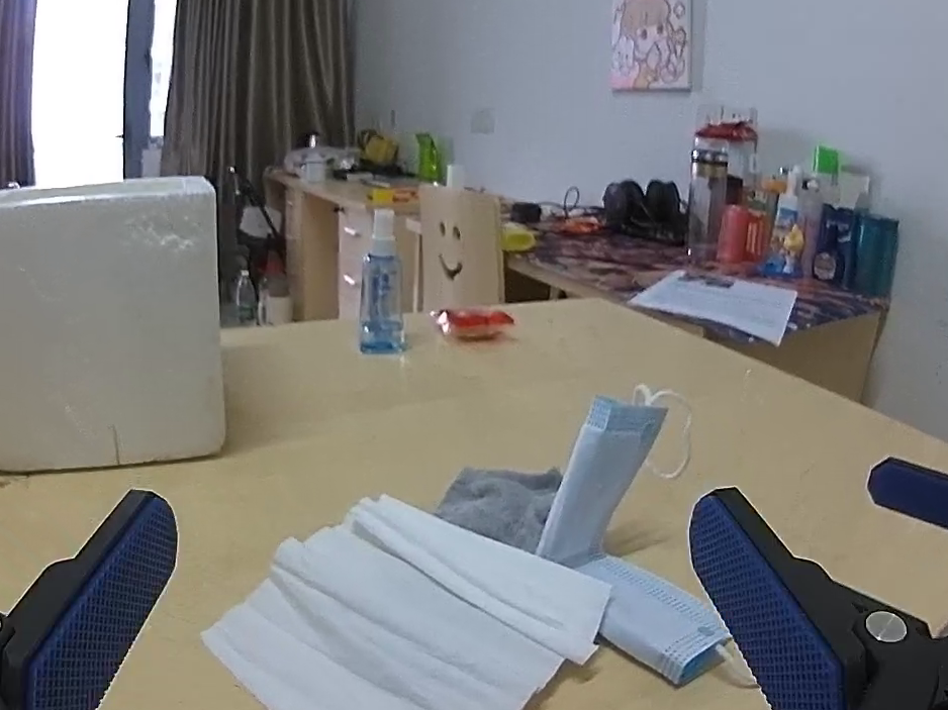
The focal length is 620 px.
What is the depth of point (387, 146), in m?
2.940
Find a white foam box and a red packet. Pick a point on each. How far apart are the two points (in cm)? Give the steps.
White foam box: pixel (84, 327), depth: about 30.6 cm
Red packet: pixel (473, 322), depth: about 59.5 cm
Offset in the image plane: about 23.1 cm
Depth offset = 59.5 - 30.6 = 28.9 cm
Total distance = sqrt(offset in the image plane^2 + depth offset^2) = sqrt(23.1^2 + 28.9^2) = 37.0 cm
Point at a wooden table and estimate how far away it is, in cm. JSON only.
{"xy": [529, 378], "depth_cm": 51.8}
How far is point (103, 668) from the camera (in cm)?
7.3
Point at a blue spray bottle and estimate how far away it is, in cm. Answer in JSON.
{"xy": [382, 287], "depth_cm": 54.7}
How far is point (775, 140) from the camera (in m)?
1.132
